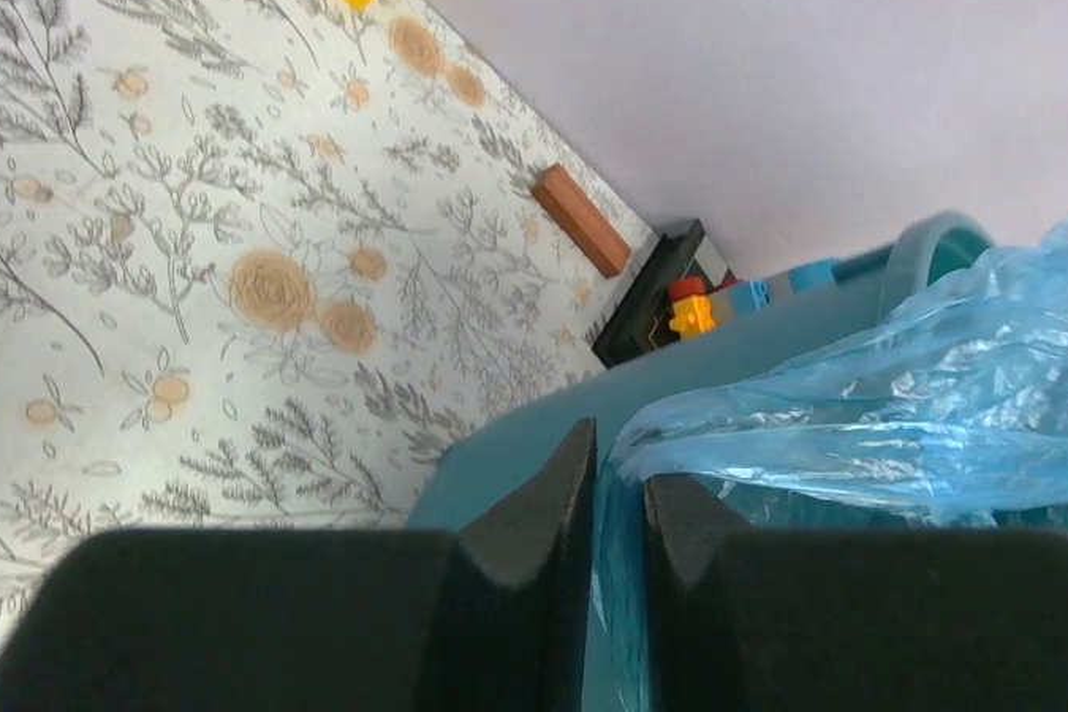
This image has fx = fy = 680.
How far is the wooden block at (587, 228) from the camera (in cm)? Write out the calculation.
Actual span ~ 9.1 cm
Opposite edges: (543, 175), (622, 270)
Span in pixels = sqrt((622 - 543)**2 + (270 - 175)**2) = 124 px
Depth = focal length * actual span / span in pixels = 680 * 9.1 / 124 = 49.9 cm
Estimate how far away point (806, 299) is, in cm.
23.2
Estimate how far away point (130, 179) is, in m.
0.292
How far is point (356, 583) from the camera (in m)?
0.033
